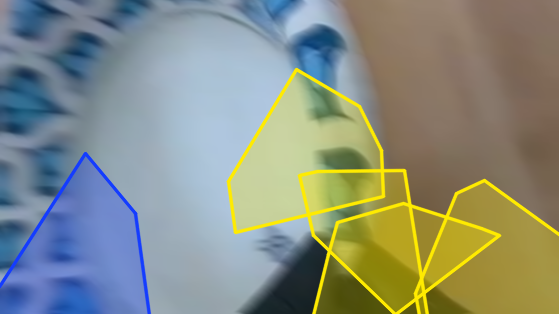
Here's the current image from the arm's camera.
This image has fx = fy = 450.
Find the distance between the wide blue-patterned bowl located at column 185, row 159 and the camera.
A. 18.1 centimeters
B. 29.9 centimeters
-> A
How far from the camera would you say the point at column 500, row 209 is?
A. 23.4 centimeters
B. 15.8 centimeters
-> B
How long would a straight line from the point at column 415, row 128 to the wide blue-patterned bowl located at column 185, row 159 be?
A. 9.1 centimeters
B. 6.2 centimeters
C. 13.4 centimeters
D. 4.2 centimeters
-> A
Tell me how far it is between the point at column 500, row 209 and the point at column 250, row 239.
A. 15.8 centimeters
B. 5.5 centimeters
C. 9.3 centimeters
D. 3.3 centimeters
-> C
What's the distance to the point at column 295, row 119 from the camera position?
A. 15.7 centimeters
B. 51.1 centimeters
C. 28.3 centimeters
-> A
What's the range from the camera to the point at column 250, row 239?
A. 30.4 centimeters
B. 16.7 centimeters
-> B
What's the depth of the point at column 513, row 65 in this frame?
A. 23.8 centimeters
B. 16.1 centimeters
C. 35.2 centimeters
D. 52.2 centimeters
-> B
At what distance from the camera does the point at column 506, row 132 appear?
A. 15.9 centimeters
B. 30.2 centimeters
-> A
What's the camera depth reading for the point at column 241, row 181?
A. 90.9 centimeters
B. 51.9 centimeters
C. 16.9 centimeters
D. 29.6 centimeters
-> C
